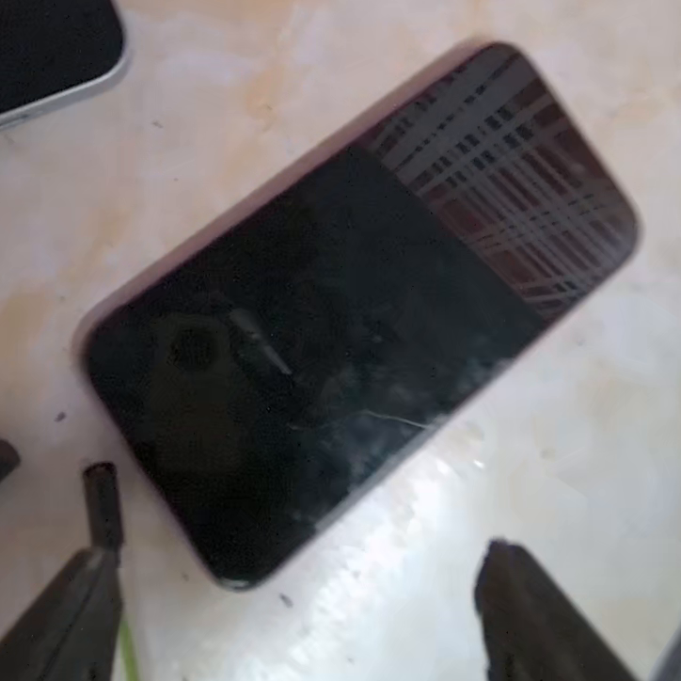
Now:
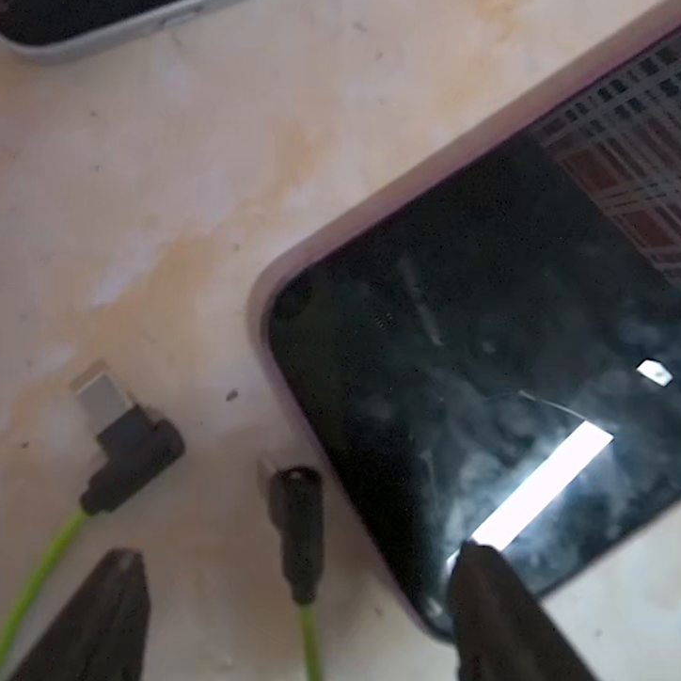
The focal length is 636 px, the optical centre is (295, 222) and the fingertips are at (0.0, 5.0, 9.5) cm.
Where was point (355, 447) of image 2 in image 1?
[160, 447]
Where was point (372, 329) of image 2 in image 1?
[171, 352]
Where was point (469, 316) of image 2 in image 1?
[246, 334]
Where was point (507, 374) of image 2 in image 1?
[275, 377]
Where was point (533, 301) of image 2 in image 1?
[291, 318]
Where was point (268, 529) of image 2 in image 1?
[92, 521]
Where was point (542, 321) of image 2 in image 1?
[298, 333]
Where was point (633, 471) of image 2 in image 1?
[365, 442]
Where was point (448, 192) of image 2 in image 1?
[227, 242]
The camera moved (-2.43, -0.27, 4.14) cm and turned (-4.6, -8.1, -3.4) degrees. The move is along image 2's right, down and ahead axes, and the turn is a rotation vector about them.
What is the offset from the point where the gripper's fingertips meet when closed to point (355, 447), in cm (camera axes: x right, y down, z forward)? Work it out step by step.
Same point in image 1: (160, 447)
Lens distortion: small
Without the rotation = (160, 447) rotated by (4.6, 8.1, 3.4) degrees = (243, 382)
Parallax in x = 243 − 355 = -112 px
Pixels from centre = 243 − 295 = -52 px
Depth = (focal length × move right − pixels from centre × move ahead) / parallax = (636 × (-2.43) − (-52) × 4.14) / (-112) = (-1545.48 − (-215.28)) / (-112) = -1330.2 / (-112) = 11.9 cm
Right of the camera ≈ 1.1 cm
Down from the camera ≈ 4.0 cm
From the fingertips = (right, down, depth) − fingertips = (1.1, 4.0, 11.9) − (0.0, 5.0, 9.5) = (1.1, -1.0, 2.4) cm
Would the fingertips close on that exact spot? no
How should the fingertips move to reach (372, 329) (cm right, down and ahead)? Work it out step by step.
Same point in image 1: (171, 352)
Lens distortion: small
Without the rotation = (171, 352) rotated by (4.6, 8.1, 3.4) degrees = (258, 293)
Parallax in x = 258 − 372 = -114 px
Pixels from centre = 258 − 295 = -37 px
Depth = (focal length × move right − pixels from centre × move ahead) / parallax = (636 × (-2.43) − (-37) × 4.14) / (-114) = (-1545.48 − (-153.18)) / (-114) = -1392.3 / (-114) = 12.2 cm
Right of the camera ≈ 1.5 cm
Down from the camera ≈ 1.9 cm
From the fingertips = (right, down, depth) − fingertips = (1.5, 1.9, 12.2) − (0.0, 5.0, 9.5) = (1.5, -3.1, 2.7) cm
Would the fingertips close on that exact spot? no
